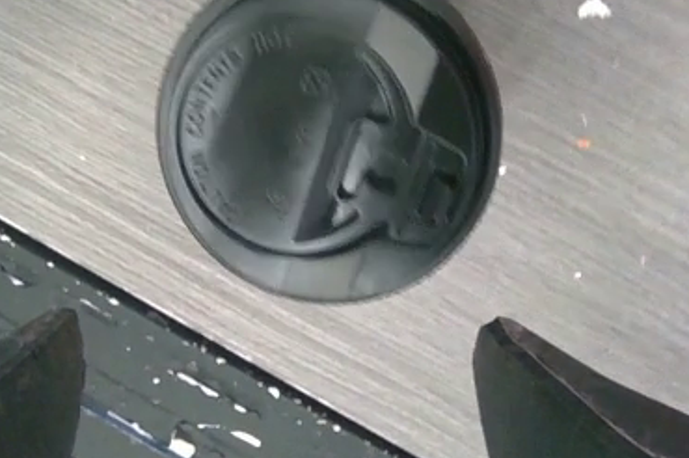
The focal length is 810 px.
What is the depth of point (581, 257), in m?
0.30
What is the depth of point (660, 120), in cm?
27.5
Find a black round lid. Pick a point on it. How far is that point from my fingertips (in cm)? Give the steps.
Where the fingertips would meet: at (277, 333), depth ≈ 14.9 cm
Black round lid: at (328, 127), depth ≈ 19.5 cm
Forward = object depth − fingertip depth = 19.5 − 14.9 = 4.6 cm
Right of the fingertips ≈ 1.1 cm
Down from the fingertips ≈ -4.4 cm
Distance = √(forward² + right² + down²) = √(4.6² + 1.1² + (-4.4)²) = 6.5 cm
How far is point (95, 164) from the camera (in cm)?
33.5
